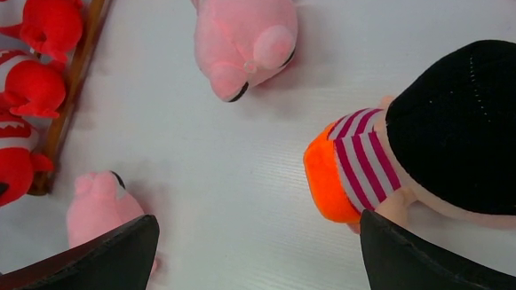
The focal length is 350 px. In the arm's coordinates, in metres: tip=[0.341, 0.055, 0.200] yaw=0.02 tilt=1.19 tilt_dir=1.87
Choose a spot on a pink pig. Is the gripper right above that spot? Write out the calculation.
Pink pig: pixel (247, 18)
Spot straight below the gripper: (383, 236)
Gap right in the picture ≈ -0.073 m
Gap up in the picture ≈ 0.186 m
Picture right, in the arm's axes = (cos(yaw), sin(yaw)) = (cos(0.02), sin(0.02)) = (1.000, 0.020)
Picture up, in the arm's axes = (-sin(yaw), cos(yaw)) = (-0.020, 1.000)
Move = gap right × picture right + gap up × picture up = -0.073 × (1.000, 0.020) + 0.186 × (-0.020, 1.000) = (-0.077, 0.185) m
Target = tip + move = (0.341, 0.055) + (-0.077, 0.185) = (0.264, 0.240) m
Length of the move = √((-0.077)² + 0.185²) = 0.200 m
Lined up (within 0.02 m)? 0.200 ≥ 0.02, so no
